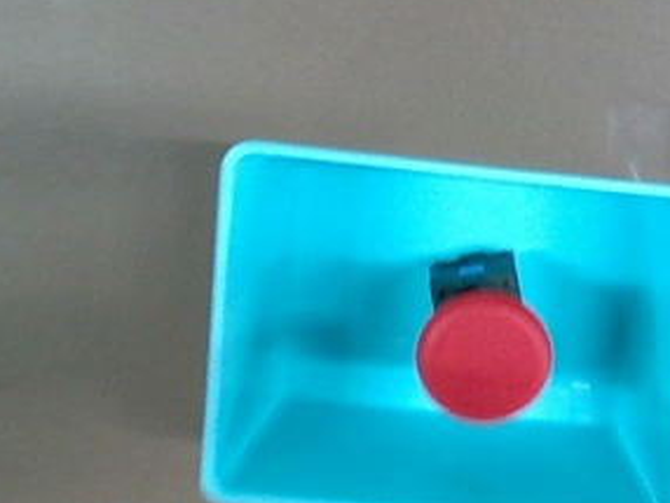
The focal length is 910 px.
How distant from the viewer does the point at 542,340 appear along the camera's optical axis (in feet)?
0.816

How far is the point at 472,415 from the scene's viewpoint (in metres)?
0.256

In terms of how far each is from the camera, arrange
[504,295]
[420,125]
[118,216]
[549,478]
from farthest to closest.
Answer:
[118,216] → [420,125] → [549,478] → [504,295]

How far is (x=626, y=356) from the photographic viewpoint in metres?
0.320

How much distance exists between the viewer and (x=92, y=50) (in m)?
0.329

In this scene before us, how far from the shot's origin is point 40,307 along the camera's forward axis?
349 millimetres

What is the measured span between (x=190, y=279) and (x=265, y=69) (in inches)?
3.18

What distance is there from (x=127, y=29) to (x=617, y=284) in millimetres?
195

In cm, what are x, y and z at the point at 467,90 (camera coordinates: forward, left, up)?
(31.4, -4.7, 5.7)

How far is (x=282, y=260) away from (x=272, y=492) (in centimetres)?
7.8

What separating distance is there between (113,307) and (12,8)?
0.111 m

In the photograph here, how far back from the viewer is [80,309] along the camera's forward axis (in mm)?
347

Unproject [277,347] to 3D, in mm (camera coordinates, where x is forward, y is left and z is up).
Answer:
(325, 19, -33)

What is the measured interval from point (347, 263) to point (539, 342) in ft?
0.324

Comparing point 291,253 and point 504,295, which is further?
point 291,253

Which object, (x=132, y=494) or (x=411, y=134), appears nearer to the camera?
(x=411, y=134)

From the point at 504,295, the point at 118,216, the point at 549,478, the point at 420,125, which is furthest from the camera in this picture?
the point at 118,216

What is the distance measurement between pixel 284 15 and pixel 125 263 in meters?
0.106

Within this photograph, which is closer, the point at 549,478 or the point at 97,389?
the point at 549,478

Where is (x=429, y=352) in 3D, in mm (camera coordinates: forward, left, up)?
(253, -27, -28)

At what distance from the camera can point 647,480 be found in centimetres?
28.6

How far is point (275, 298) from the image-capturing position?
315mm

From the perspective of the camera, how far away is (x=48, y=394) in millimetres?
355
